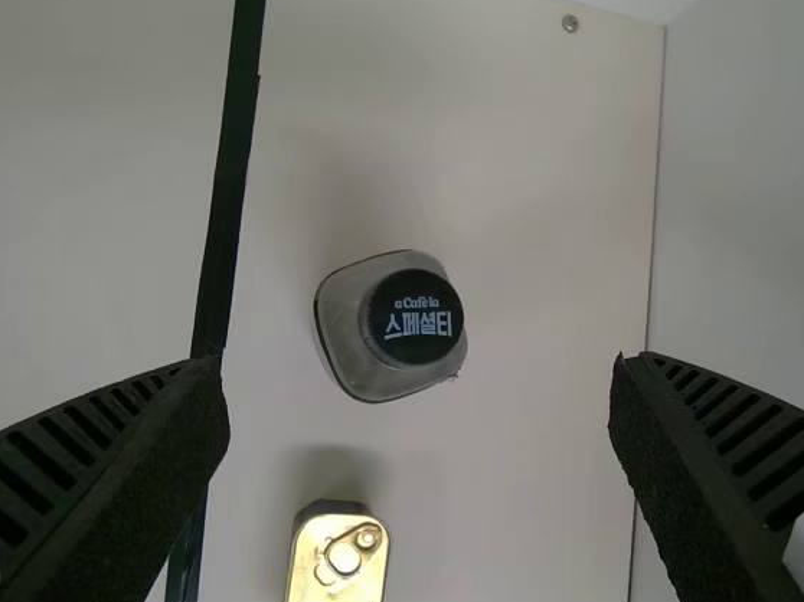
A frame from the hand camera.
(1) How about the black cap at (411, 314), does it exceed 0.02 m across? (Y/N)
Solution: Y.
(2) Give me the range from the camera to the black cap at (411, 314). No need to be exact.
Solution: 9 in.
